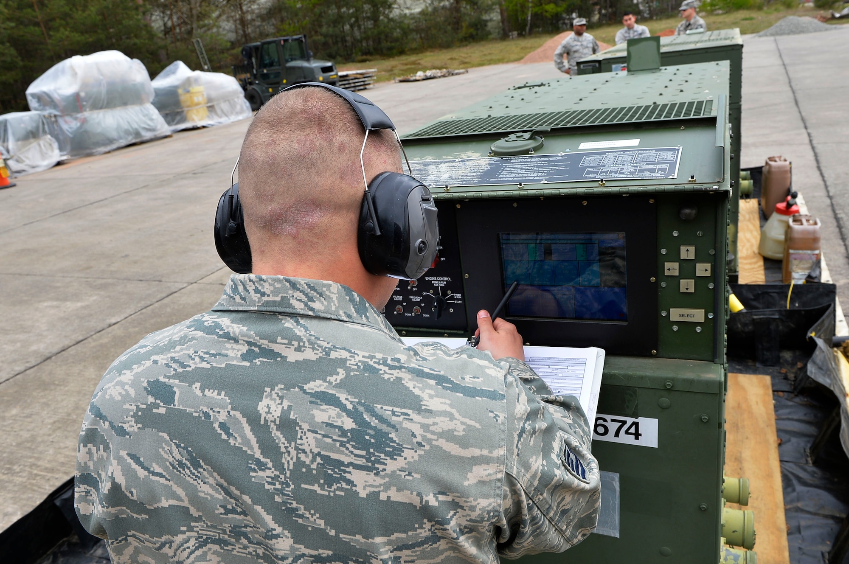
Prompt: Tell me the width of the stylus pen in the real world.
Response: Around 0.9 cm, I'd say.

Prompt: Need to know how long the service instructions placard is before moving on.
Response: About 38.0 cm.

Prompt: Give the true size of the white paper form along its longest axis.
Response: I make the white paper form about 28.5 cm.

